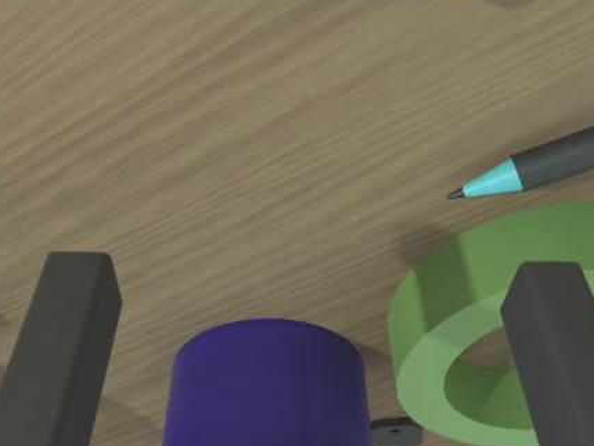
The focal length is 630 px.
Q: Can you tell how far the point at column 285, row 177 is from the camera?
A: 0.168 meters.
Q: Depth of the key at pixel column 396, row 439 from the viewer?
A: 0.277 meters.
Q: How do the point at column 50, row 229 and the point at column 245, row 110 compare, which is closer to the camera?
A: The point at column 245, row 110.
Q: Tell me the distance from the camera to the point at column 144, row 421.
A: 0.269 meters.
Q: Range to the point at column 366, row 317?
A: 0.217 meters.
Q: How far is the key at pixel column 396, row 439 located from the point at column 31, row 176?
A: 0.191 meters.
